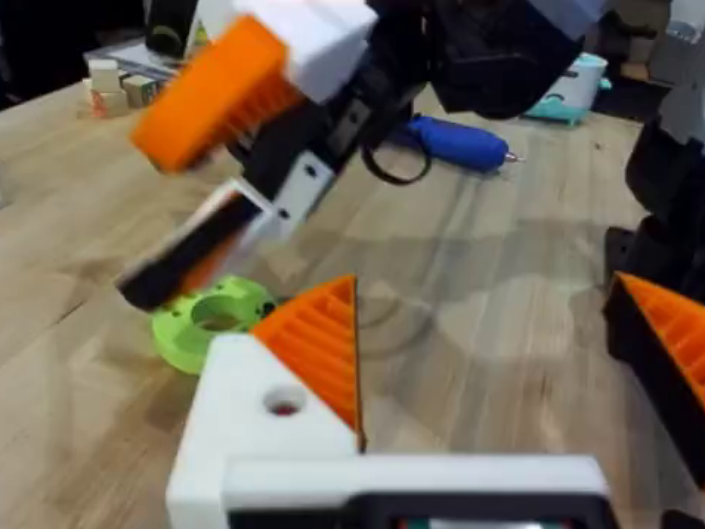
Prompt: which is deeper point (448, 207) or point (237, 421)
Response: point (448, 207)

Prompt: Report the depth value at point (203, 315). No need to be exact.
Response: approx. 387 millimeters

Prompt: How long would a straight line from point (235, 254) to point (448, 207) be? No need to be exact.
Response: approx. 336 millimeters

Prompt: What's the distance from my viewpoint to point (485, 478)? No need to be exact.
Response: approx. 89 millimeters

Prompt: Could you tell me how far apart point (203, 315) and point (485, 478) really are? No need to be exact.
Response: approx. 324 millimeters

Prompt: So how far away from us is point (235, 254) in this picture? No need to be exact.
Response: approx. 284 millimeters

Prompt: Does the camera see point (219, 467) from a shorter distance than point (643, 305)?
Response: yes

